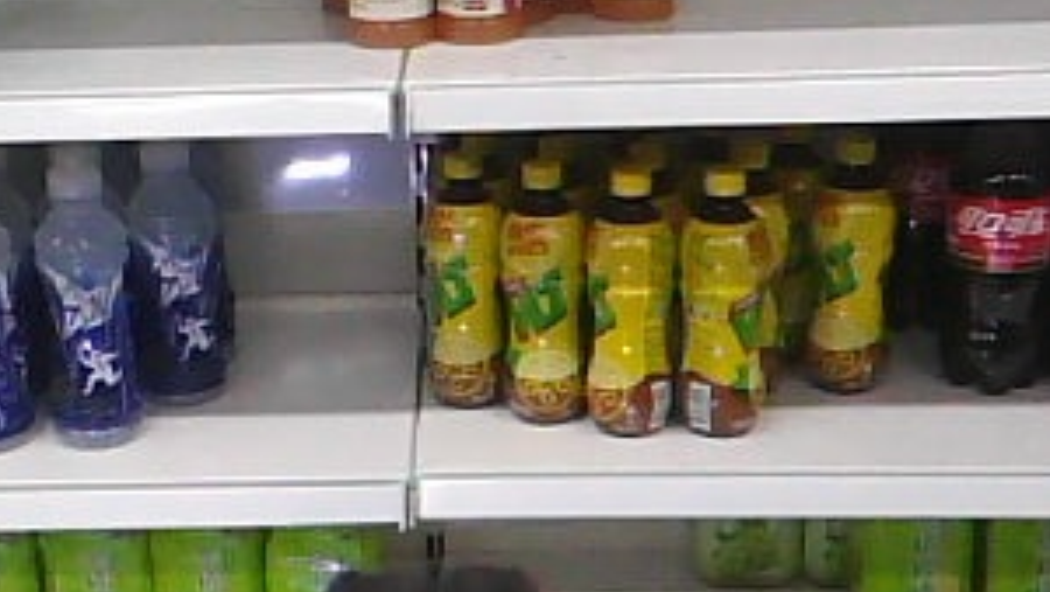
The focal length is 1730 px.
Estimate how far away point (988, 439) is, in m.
1.296
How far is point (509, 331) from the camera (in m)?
1.339
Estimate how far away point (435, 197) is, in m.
1.339
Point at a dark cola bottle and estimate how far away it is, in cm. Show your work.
Pixel: (999, 180)
Edge pixels: (948, 253), (1049, 260)
Apparent size = sqrt((1049 - 948)^2 + (260 - 253)^2) = 101 px
Actual size ≈ 7.5 cm
Depth = focal length * actual size / apparent size = 1730 * 7.5 / 101 = 128.5 cm
